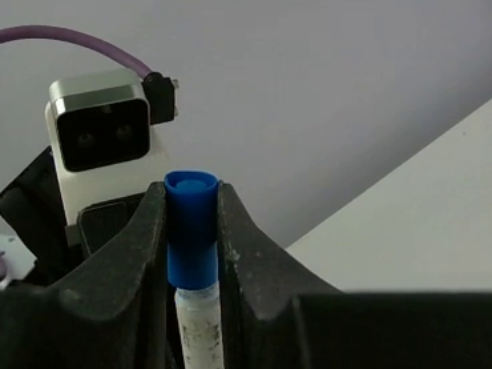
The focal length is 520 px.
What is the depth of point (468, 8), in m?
0.82
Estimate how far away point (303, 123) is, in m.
0.80
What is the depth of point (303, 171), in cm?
82.1
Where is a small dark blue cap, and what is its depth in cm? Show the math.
Position in the image: (190, 189)
Edges: (191, 171), (191, 289)
Size in the image = 289 - 171 = 118 px
Actual size ~ 3.3 cm
Distance = focal length * actual size / size in the image = 520 * 3.3 / 118 = 14.5 cm
